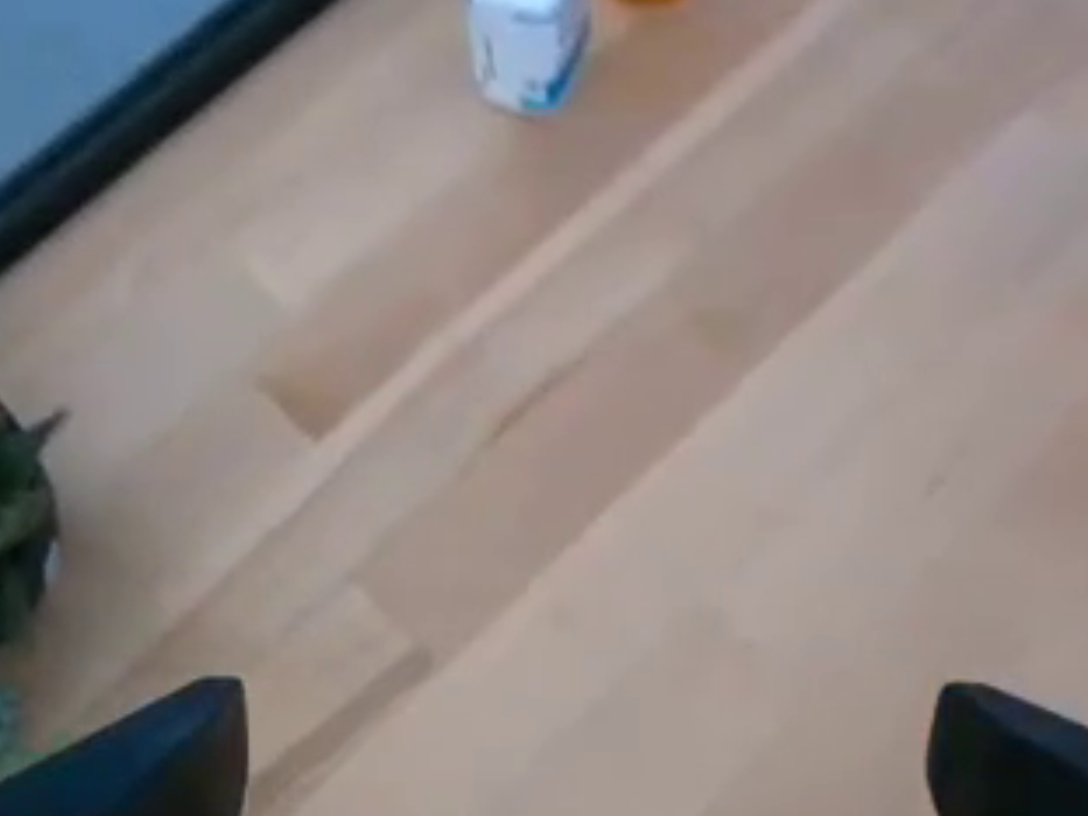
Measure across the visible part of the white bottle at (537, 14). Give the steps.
True span ≈ 4.5 cm
Edge pixels: (470, 14), (589, 14)
Span in pixels = 589 - 470 = 119 px
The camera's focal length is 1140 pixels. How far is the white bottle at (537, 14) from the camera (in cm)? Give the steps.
Depth = focal length × true span / span in pixels = 1140 × 4.5 / 119 = 43.1 cm
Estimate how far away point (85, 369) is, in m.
0.441
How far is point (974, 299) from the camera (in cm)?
42.0
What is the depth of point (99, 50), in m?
1.594
